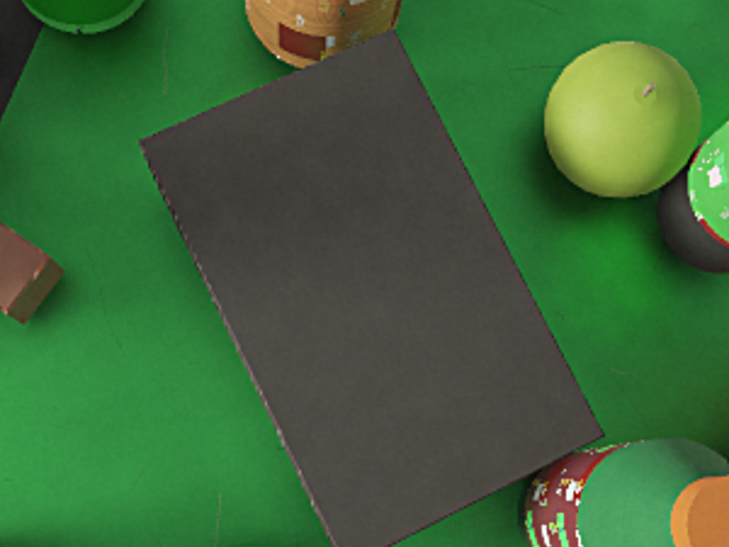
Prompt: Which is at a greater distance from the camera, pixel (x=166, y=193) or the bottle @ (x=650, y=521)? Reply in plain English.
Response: Looks like pixel (x=166, y=193).

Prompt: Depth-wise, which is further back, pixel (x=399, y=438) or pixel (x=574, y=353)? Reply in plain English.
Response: Pixel (x=574, y=353) lies farther out.

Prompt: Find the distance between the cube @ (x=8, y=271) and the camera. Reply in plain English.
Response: That's 17.5 inches.

